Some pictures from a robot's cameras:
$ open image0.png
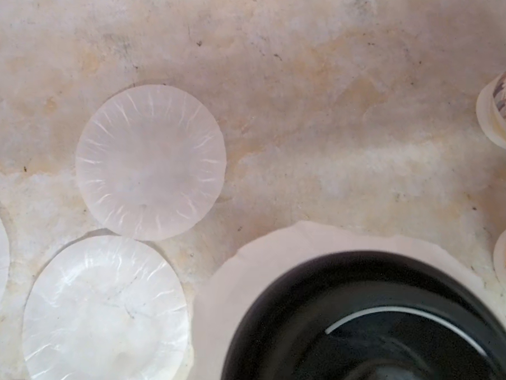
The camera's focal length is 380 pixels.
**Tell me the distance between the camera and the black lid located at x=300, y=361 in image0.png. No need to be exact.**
around 102 mm

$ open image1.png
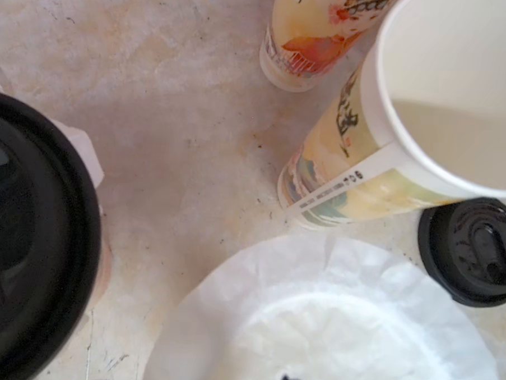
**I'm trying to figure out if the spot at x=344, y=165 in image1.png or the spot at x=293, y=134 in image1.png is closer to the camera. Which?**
the spot at x=344, y=165 in image1.png

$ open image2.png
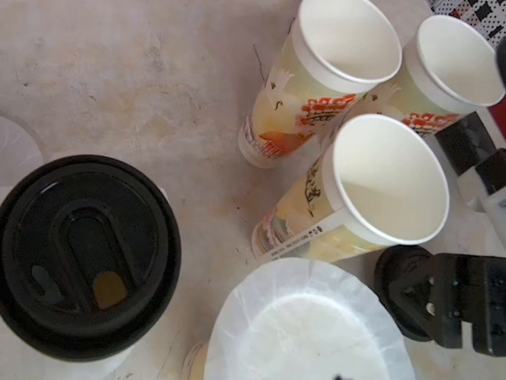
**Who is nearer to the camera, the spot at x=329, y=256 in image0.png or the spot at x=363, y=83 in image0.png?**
the spot at x=329, y=256 in image0.png

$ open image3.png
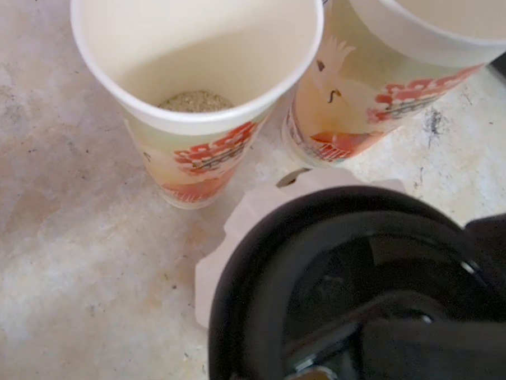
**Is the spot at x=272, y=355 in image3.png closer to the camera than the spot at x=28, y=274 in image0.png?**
yes

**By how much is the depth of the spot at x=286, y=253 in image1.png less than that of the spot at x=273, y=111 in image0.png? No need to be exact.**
196 mm

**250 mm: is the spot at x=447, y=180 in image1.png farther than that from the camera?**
no

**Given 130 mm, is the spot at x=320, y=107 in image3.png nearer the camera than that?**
no

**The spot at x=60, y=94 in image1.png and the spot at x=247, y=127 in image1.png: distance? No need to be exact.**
around 156 mm

